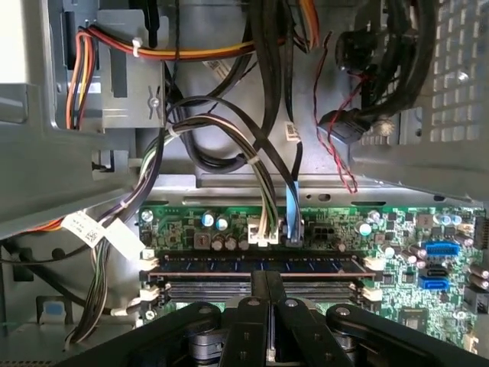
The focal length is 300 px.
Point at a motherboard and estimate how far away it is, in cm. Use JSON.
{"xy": [405, 264], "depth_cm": 21.3}
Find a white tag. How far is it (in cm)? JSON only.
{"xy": [79, 223], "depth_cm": 17.8}
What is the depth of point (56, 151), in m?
0.121
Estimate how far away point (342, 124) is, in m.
0.165
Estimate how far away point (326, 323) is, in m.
0.106
